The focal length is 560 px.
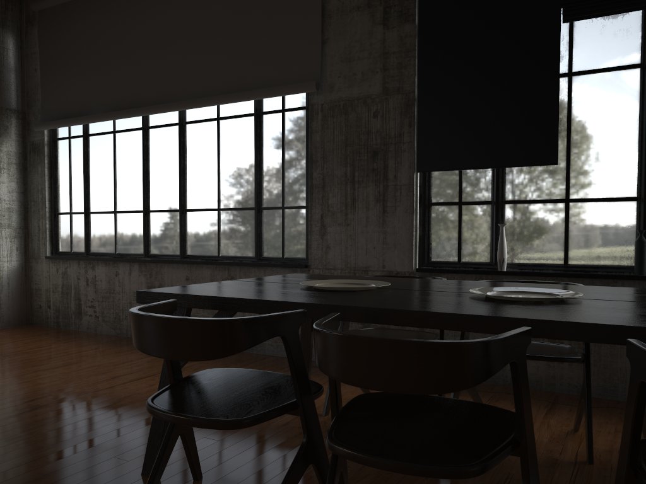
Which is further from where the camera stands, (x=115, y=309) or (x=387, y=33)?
(x=115, y=309)

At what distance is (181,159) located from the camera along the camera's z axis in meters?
6.66

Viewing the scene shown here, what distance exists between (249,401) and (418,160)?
3.38 m

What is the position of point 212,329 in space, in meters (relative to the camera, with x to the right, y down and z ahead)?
(-0.41, 0.26, 2.09)

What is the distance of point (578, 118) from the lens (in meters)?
4.58

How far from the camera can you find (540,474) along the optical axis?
3.05 meters

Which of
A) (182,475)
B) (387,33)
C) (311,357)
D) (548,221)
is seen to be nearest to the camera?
(182,475)

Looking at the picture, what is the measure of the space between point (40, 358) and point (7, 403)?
166 cm

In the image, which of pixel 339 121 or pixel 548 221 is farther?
pixel 339 121

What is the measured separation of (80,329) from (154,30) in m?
4.00

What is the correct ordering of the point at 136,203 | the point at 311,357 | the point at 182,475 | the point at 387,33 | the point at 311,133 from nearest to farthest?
the point at 182,475 < the point at 311,357 < the point at 387,33 < the point at 311,133 < the point at 136,203

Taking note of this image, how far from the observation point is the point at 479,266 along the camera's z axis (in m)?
5.00

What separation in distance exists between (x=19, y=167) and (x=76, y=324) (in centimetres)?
239

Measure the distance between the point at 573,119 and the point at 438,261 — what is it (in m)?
1.65

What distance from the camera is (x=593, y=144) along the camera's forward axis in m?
4.54

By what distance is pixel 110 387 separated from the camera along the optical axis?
4772 mm

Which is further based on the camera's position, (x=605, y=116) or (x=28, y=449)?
(x=605, y=116)

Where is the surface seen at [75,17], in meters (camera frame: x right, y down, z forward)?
(-3.23, -3.16, 7.30)

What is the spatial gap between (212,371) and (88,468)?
3.20 ft

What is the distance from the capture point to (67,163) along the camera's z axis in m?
7.72

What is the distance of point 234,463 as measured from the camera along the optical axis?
319cm

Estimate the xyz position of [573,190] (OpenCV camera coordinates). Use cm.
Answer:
(207, -57, 462)

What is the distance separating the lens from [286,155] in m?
5.97
